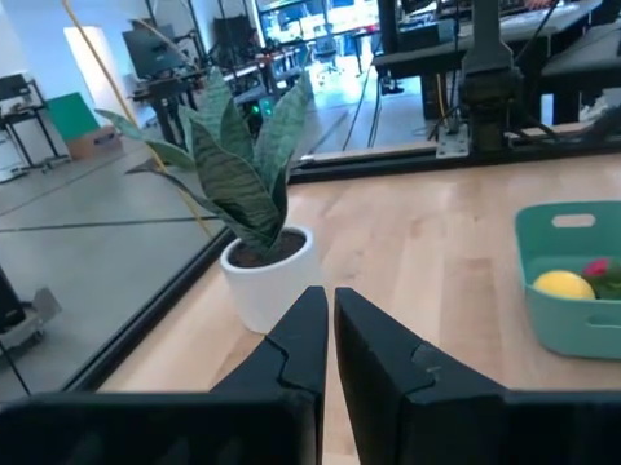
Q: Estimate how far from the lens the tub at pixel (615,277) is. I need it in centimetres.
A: 34.1cm
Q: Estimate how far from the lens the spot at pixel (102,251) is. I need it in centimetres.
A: 292.2cm
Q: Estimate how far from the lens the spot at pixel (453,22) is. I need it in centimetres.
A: 107.6cm
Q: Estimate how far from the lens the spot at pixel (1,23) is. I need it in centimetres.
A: 493.4cm
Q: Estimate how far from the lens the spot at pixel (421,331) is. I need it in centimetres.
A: 36.5cm
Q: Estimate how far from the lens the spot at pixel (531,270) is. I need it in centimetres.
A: 40.7cm
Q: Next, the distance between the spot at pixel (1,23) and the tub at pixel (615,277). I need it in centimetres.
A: 661.9cm
